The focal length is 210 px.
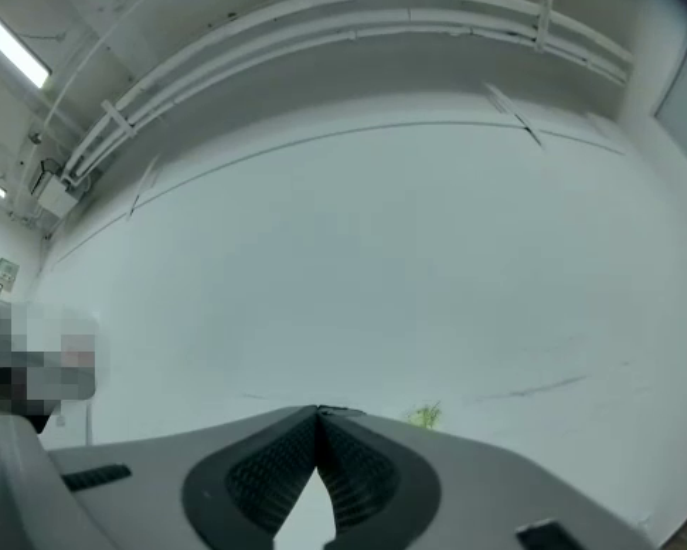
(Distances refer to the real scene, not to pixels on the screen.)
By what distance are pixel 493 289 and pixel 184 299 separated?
42.94 inches

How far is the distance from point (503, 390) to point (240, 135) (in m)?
1.916

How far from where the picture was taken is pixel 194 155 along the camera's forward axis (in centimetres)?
134.8

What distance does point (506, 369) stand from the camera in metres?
0.467

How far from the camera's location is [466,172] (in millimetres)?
774

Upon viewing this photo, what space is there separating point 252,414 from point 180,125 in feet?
9.580

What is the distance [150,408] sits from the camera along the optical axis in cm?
53.5

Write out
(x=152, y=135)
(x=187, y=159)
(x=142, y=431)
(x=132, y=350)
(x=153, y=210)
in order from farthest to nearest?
(x=152, y=135), (x=187, y=159), (x=153, y=210), (x=132, y=350), (x=142, y=431)

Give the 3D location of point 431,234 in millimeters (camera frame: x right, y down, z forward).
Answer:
(280, -131, 672)

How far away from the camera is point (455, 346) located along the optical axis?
516 millimetres

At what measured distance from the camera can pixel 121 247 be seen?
1044 mm

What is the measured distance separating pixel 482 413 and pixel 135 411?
125.1cm

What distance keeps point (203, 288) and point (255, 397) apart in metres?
0.478

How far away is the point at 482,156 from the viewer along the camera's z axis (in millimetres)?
804

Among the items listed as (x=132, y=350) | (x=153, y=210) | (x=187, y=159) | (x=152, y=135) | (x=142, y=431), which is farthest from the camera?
(x=152, y=135)

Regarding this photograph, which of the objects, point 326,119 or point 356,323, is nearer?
point 356,323

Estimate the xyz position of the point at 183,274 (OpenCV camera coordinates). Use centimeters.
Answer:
(-69.7, -1.9, 78.8)

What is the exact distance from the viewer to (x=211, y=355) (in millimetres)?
604

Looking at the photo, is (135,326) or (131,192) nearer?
(135,326)

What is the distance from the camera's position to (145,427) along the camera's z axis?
1.643ft

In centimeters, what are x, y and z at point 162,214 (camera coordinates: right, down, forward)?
(-110.7, -41.2, 104.9)

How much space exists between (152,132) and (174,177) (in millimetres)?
2021

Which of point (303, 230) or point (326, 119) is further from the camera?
point (326, 119)
